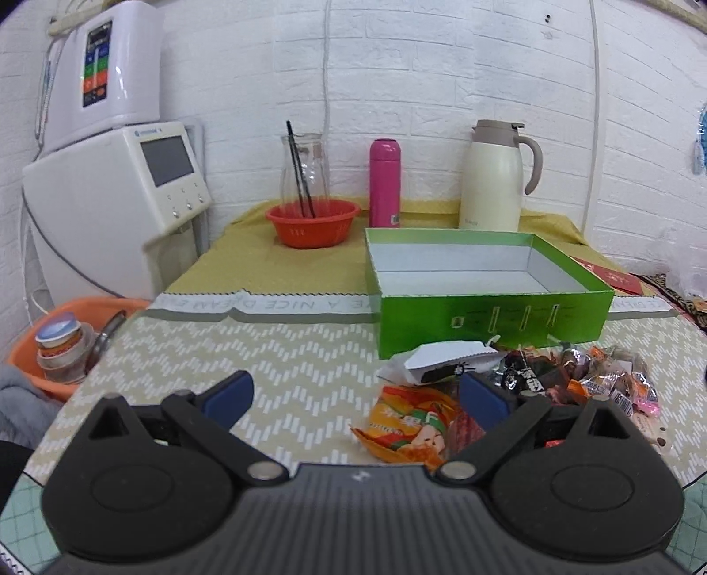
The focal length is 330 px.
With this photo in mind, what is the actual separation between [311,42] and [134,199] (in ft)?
1.555

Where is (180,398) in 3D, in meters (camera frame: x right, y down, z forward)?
(-0.055, 0.031, 0.084)

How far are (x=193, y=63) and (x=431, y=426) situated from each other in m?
0.823

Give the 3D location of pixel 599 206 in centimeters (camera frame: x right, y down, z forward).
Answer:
(62.3, -23.1, 68.6)

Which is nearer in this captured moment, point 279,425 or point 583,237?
point 279,425

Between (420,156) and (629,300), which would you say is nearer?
(629,300)

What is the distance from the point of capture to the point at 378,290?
300mm

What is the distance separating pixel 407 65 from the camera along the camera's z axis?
22.27 inches

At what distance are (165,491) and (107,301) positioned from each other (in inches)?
27.01

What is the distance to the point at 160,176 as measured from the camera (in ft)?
1.617

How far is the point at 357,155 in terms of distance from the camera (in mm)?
659

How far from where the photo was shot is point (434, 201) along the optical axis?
27.53 inches

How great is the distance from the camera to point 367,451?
216 mm

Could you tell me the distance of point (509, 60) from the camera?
54.4cm

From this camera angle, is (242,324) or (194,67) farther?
(194,67)

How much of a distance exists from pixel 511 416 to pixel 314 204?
1.841 feet

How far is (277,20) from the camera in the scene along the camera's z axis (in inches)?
19.99

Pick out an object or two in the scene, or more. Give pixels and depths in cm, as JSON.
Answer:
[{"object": "green box", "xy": [490, 327], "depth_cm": 30.4}]
